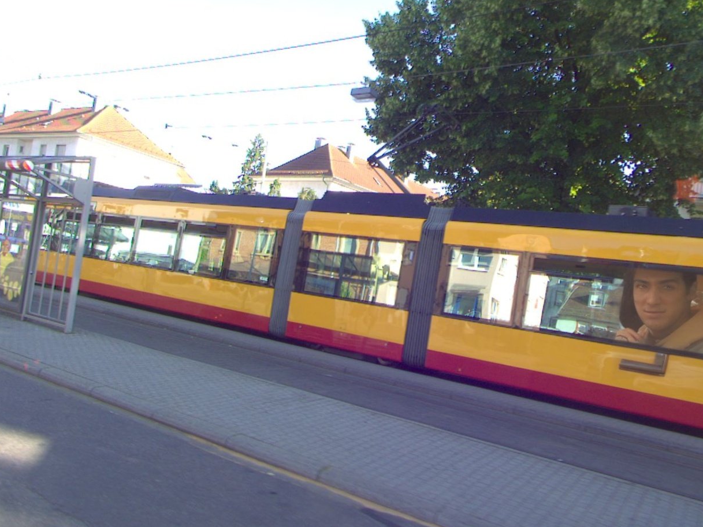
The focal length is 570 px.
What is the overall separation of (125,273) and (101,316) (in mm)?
2365

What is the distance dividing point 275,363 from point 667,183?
10.3 m

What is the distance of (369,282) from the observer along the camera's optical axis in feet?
47.8

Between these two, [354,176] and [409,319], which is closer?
[409,319]

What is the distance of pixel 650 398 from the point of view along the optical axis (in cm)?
848

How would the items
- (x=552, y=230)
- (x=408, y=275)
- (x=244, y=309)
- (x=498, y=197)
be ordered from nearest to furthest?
(x=552, y=230)
(x=408, y=275)
(x=244, y=309)
(x=498, y=197)

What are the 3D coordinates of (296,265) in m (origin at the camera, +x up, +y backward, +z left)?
(-0.05, -12.69, 1.20)

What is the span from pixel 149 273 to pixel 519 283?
989cm

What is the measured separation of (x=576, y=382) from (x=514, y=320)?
141cm

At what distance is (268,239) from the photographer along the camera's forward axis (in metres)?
16.3

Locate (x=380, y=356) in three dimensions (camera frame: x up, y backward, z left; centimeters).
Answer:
(-175, -1112, -58)

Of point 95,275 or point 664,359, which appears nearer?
point 664,359

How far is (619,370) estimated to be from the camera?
345 inches

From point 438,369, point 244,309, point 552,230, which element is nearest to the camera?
point 552,230

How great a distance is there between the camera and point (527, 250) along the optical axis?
9826 millimetres

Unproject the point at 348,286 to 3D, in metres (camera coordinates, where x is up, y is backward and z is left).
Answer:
(-0.57, -14.52, 0.08)

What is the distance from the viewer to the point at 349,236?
1188cm

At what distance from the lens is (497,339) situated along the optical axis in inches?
390

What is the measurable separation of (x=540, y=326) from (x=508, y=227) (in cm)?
180

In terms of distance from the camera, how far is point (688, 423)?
815cm

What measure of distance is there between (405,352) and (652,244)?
15.2ft

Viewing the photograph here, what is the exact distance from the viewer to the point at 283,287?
1276 centimetres

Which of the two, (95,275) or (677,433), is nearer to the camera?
(677,433)
